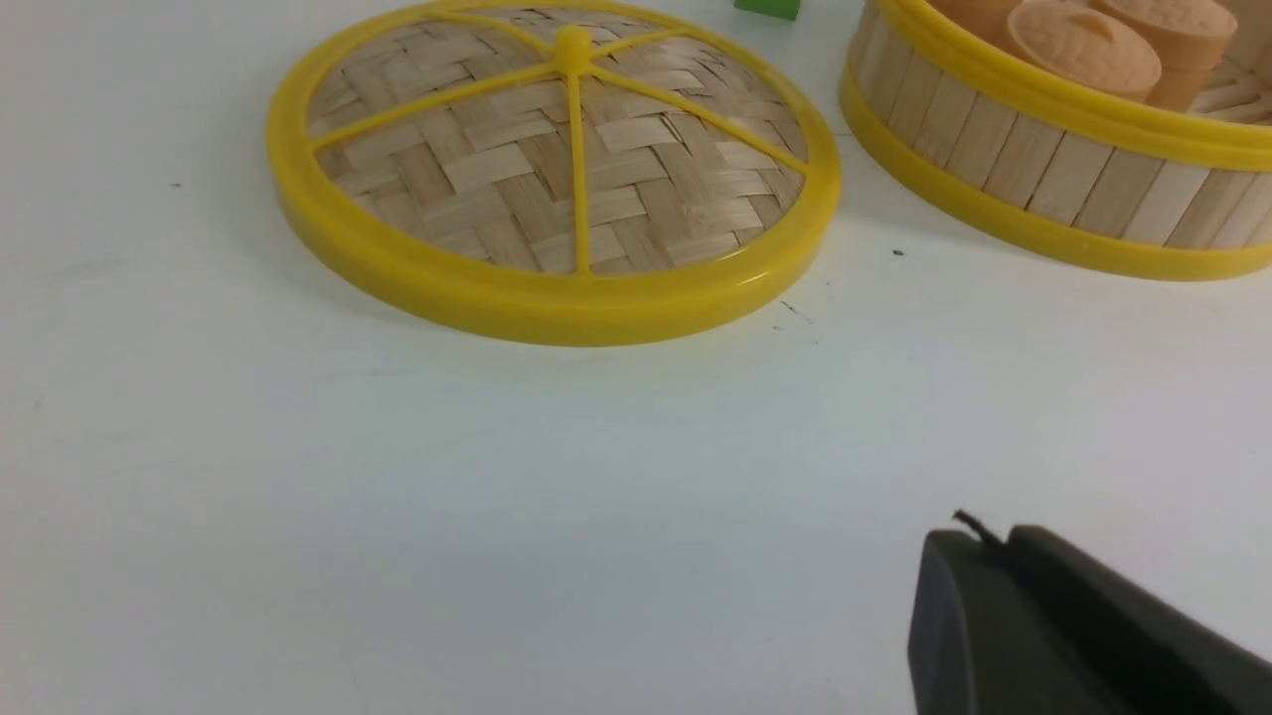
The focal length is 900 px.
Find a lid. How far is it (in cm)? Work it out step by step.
Position in the image: (483, 100)
Endpoints: (316, 172), (837, 172)
Size in pixels = 837 − 316 = 521 px
True size ≈ 19.5 cm
Depth = focal length × true size / size in pixels = 900 × 19.5 / 521 = 33.7 cm
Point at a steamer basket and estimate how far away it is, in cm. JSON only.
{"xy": [1119, 185], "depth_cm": 33.6}
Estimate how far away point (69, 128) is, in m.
0.33
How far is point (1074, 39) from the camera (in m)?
0.35
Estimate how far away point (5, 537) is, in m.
0.22
